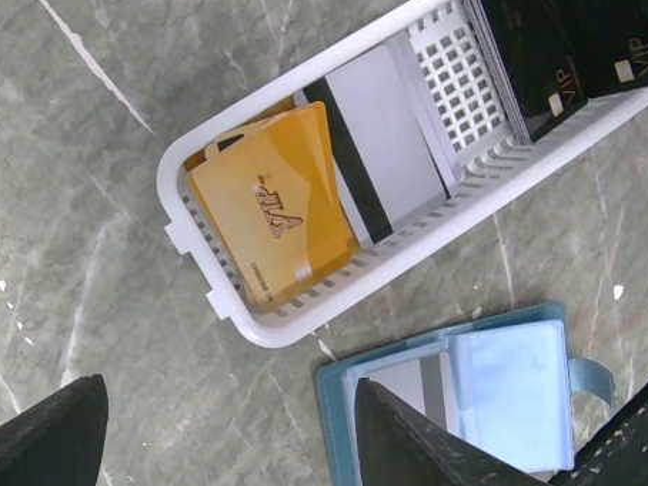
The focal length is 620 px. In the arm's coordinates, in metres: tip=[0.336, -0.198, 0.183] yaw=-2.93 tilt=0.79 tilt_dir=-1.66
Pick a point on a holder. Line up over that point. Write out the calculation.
Holder: at (494, 402)
Spot straight below the gripper: (148, 305)
Gap right in the image ~ 0.202 m
Gap up in the image ~ -0.062 m
Image right, in the arm's axes = (cos(yaw), sin(yaw)) = (cos(-2.93), sin(-2.93)) = (-0.978, -0.210)
Image up, in the arm's axes = (-sin(yaw), cos(yaw)) = (0.210, -0.978)
Move = gap right * image right + gap up * image up = 0.202 * (-0.978, -0.210) + (-0.062) * (0.210, -0.978) = (-0.211, 0.018) m
New position = tip + move = (0.336, -0.198) + (-0.211, 0.018) = (0.125, -0.180) m
Distance to move = sqrt((-0.211)**2 + 0.018**2) = 0.212 m
Lined up before moving (within 0.02 m)? 0.212 >= 0.02, so no
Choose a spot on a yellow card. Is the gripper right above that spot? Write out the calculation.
Yellow card: at (280, 208)
Spot straight below the gripper: (148, 305)
Gap right in the image ~ 0.059 m
Gap up in the image ~ 0.049 m
Image right, in the arm's axes = (cos(yaw), sin(yaw)) = (cos(-2.93), sin(-2.93)) = (-0.978, -0.210)
Image up, in the arm's axes = (-sin(yaw), cos(yaw)) = (0.210, -0.978)
Move = gap right * image right + gap up * image up = 0.059 * (-0.978, -0.210) + 0.049 * (0.210, -0.978) = (-0.047, -0.060) m
New position = tip + move = (0.336, -0.198) + (-0.047, -0.060) = (0.289, -0.258) m
Distance to move = sqrt((-0.047)**2 + (-0.060)**2) = 0.076 m
Lined up (within 0.02 m)? 0.076 >= 0.02, so no
